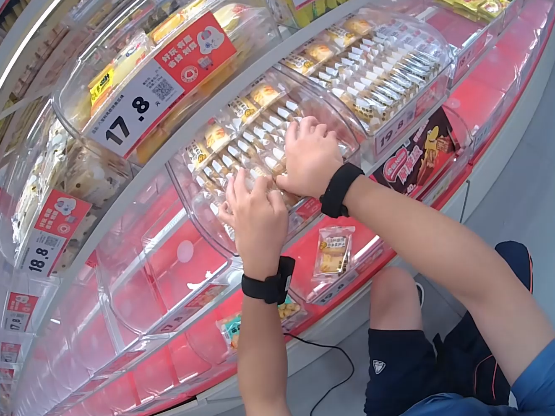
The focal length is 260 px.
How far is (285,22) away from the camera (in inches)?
10.71

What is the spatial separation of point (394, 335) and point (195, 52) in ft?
1.797

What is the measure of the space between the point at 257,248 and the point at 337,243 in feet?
0.965

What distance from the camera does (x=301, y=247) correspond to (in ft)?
2.634

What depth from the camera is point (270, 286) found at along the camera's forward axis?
310mm

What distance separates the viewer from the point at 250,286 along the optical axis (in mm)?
315

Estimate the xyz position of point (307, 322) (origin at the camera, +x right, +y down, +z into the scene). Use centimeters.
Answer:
(6.7, 25.8, 53.6)

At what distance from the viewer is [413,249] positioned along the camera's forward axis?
229 mm

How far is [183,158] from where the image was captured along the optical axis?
1.530ft

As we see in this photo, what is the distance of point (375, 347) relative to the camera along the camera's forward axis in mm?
431

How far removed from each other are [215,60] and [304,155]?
0.531 ft

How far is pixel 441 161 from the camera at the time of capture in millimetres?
477

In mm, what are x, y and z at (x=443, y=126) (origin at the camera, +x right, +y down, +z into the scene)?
(351, -169, 442)

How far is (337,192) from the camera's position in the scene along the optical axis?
0.271 m

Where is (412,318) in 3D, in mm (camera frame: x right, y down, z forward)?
(262, 218, 420)
